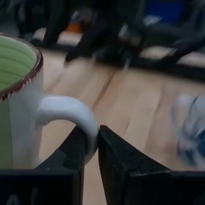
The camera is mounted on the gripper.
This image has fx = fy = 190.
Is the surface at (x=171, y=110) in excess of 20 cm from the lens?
yes
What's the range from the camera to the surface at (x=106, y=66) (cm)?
Its depth is about 60.9 cm.
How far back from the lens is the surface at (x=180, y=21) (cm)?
251.1 cm.
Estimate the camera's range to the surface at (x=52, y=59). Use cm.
Around 62.4 cm.
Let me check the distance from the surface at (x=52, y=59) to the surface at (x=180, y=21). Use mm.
Straight line: 2383 mm.
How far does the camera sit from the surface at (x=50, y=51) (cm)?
It's 67.0 cm away.
